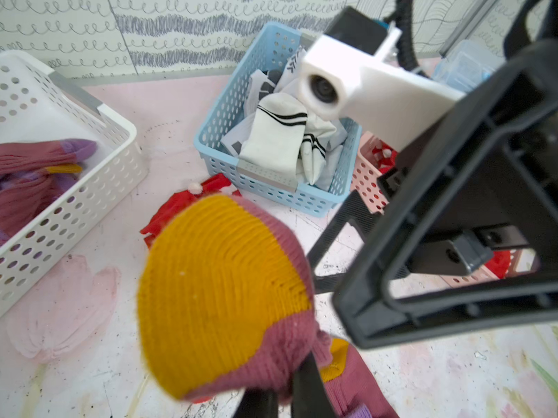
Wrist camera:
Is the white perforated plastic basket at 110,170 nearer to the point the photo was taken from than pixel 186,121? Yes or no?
Yes.
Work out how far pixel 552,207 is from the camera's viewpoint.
60mm.
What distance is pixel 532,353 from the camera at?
346mm.
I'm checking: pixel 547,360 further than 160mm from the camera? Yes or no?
Yes.
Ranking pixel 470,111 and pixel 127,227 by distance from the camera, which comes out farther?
Pixel 127,227.
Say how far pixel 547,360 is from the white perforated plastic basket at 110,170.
654mm.
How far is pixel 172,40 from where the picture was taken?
418mm.
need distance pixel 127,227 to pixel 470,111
370mm.
